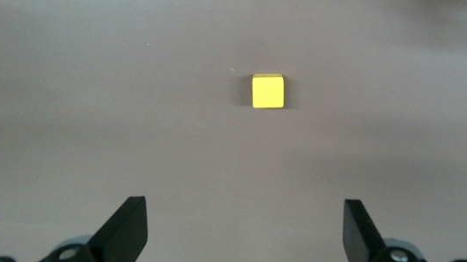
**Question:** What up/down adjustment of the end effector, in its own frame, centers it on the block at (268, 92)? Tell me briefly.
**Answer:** 0.005 metres up.

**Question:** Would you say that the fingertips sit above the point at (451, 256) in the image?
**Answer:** Yes.

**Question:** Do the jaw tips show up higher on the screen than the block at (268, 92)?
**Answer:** No.

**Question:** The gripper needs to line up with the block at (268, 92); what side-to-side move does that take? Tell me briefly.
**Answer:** 0.012 metres right, roughly.

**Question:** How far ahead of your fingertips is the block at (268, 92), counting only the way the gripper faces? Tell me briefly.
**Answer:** I'd say 0.377 metres.

